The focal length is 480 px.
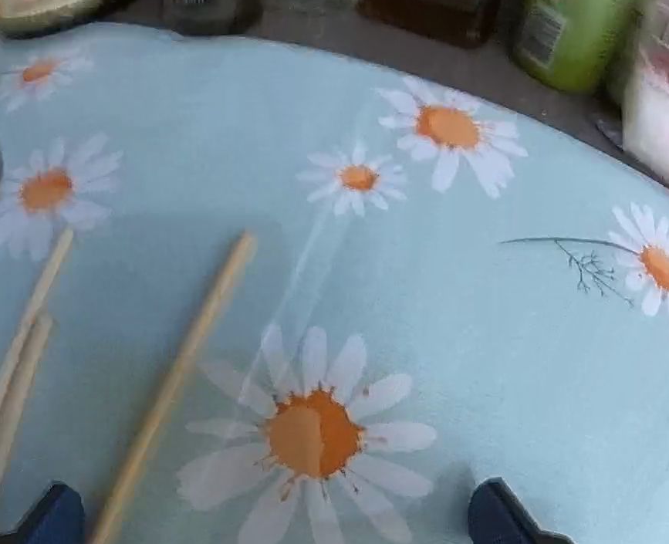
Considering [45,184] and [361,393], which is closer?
[361,393]

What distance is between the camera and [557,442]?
0.400ft

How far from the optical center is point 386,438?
0.388 ft

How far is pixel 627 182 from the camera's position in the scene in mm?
191

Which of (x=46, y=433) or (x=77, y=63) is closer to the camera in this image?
(x=46, y=433)

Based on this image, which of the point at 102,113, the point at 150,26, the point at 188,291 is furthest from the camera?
the point at 150,26

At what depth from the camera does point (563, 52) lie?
0.208m

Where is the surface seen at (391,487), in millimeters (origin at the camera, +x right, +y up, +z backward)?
(16, -54, -111)

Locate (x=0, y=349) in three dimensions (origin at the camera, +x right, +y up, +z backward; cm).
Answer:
(-10.3, -2.1, -12.0)

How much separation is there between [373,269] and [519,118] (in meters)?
0.117

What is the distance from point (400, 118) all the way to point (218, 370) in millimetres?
128

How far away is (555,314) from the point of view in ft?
0.479

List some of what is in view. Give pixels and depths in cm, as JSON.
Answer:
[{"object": "lone chopstick", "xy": [136, 450], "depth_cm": 10.9}]

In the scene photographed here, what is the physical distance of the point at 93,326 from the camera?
128 mm

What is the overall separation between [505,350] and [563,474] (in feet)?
0.134

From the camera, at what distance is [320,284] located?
5.60 inches

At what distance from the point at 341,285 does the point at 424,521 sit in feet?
0.234

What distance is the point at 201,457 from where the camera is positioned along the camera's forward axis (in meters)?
0.110
